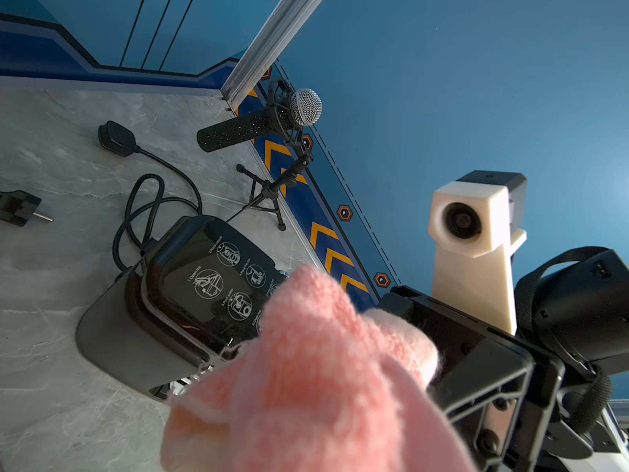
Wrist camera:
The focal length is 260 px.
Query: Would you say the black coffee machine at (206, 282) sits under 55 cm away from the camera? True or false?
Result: true
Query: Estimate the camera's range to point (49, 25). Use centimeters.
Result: I'd estimate 38.0 cm.
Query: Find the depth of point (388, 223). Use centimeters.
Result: The camera is 63.9 cm from point (388, 223).
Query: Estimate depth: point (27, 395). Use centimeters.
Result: Approximately 30.1 cm.
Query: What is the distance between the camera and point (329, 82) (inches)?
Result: 23.5 in.
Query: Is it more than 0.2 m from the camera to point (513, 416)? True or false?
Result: false
